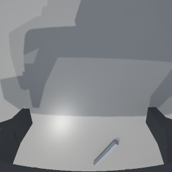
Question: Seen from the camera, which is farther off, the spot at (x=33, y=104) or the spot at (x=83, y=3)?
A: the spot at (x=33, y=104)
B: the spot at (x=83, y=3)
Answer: A

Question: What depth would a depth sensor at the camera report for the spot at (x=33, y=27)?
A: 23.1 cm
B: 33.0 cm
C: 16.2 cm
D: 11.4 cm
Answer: D

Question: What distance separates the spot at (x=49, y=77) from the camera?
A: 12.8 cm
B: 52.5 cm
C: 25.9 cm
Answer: A

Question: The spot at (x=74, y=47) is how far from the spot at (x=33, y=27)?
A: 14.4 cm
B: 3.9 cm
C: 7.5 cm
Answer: B

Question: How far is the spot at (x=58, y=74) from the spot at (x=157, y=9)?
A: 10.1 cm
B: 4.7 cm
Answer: A

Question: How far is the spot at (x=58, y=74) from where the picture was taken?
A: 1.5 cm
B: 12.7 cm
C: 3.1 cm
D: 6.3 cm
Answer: B

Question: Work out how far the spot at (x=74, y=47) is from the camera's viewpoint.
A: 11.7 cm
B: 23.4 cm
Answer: A

